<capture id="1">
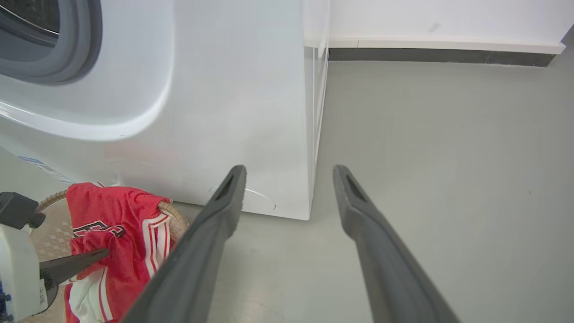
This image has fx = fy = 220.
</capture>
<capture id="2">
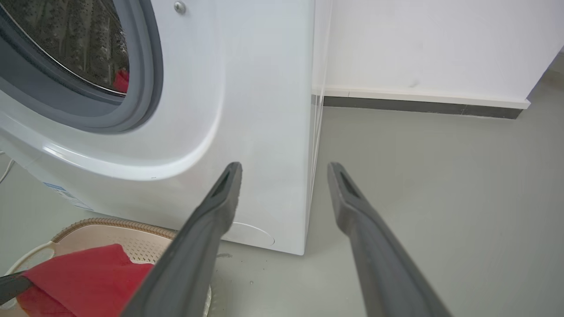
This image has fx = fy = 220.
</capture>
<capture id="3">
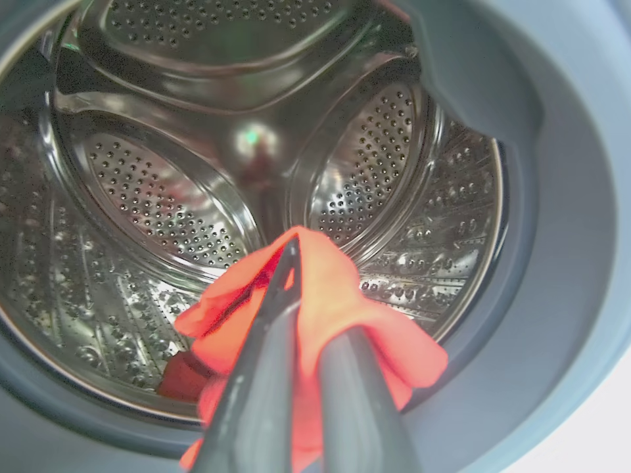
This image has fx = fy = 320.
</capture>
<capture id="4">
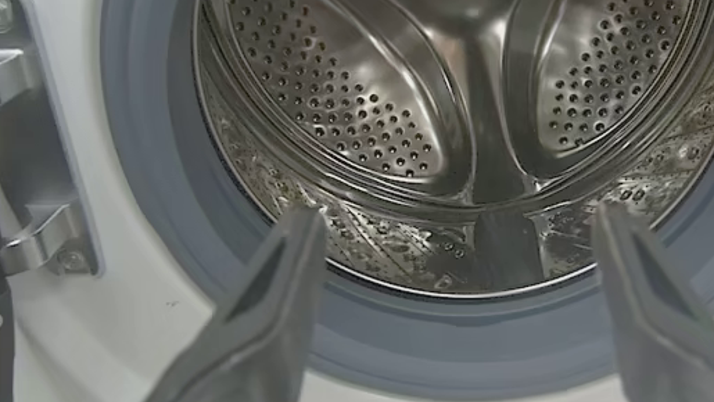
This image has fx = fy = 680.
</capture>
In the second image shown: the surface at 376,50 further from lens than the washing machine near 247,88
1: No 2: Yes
2
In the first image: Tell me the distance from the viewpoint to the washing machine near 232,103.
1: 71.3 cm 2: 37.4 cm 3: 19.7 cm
3
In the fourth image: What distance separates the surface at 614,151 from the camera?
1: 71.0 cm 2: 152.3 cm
1
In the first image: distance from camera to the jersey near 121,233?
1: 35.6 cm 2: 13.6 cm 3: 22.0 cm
1
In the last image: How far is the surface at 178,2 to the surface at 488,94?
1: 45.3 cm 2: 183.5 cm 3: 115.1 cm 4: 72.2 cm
1
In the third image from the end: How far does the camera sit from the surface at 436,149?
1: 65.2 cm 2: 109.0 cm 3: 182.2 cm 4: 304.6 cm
1
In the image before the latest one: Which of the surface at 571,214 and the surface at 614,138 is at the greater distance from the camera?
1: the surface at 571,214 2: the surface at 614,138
1
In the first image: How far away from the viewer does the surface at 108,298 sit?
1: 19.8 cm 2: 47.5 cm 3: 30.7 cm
3
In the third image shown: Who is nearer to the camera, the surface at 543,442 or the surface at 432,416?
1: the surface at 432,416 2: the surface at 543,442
2
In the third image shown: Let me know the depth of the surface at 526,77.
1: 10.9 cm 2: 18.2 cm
1
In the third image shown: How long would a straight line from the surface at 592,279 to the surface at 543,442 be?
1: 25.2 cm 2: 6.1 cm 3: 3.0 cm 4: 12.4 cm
4
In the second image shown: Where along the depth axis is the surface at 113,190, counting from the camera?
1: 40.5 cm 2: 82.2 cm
1
